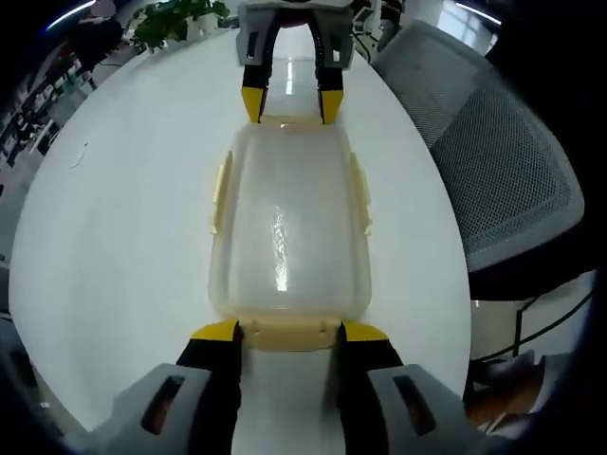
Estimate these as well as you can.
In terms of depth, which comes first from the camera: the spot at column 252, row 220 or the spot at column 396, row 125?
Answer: I'd say the spot at column 252, row 220.
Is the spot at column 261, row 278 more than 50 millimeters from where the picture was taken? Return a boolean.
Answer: True
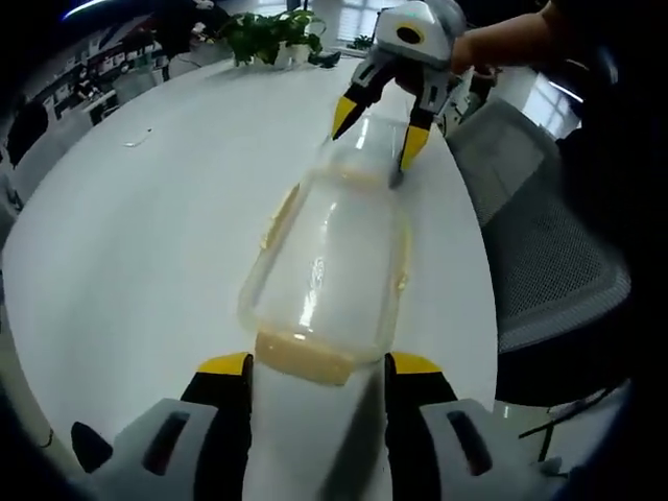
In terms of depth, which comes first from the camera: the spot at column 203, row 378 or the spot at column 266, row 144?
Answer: I'd say the spot at column 203, row 378.
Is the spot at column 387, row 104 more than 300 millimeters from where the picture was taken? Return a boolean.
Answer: True
